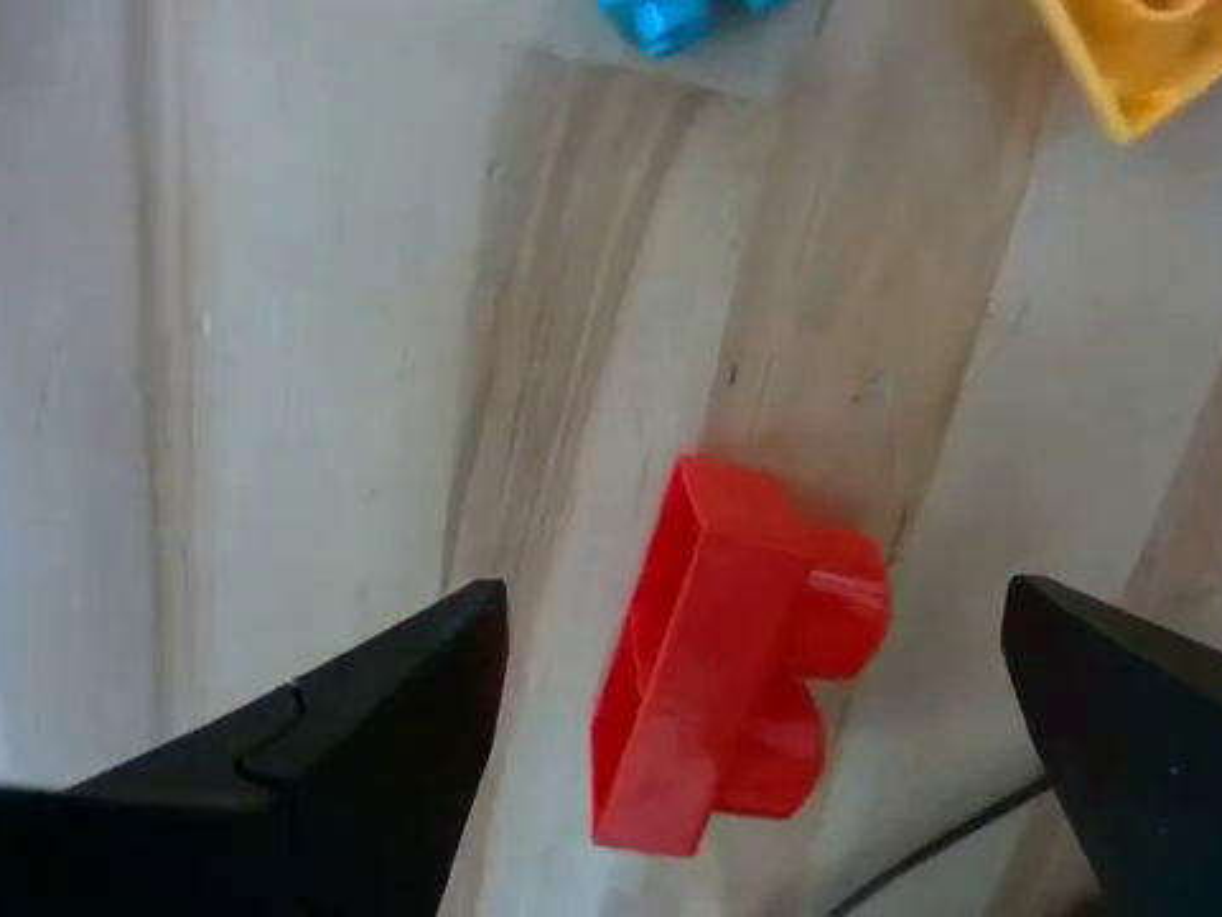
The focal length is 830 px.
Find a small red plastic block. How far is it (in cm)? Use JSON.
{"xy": [762, 589], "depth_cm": 12.6}
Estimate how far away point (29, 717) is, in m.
0.171
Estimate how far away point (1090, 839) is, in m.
0.089
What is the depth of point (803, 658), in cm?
13.6
